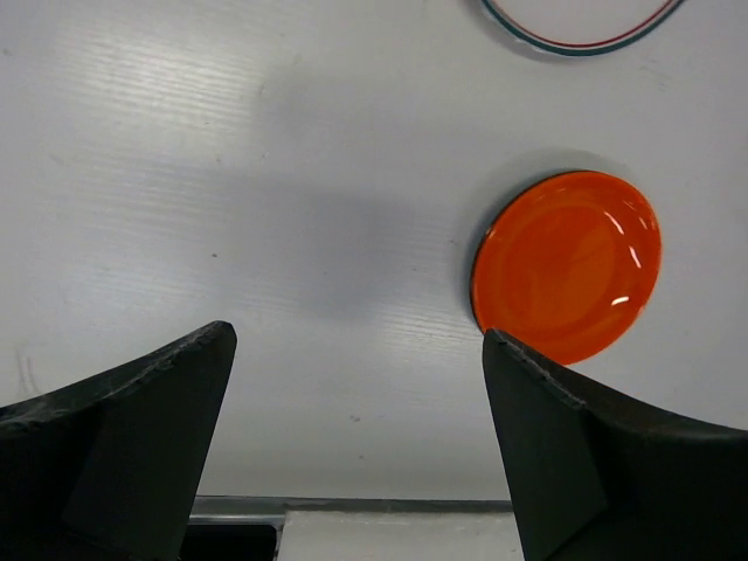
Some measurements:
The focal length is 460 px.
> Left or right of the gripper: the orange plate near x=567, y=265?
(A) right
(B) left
(A) right
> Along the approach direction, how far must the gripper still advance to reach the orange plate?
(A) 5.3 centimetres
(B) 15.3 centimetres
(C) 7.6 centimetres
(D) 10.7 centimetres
(B) 15.3 centimetres
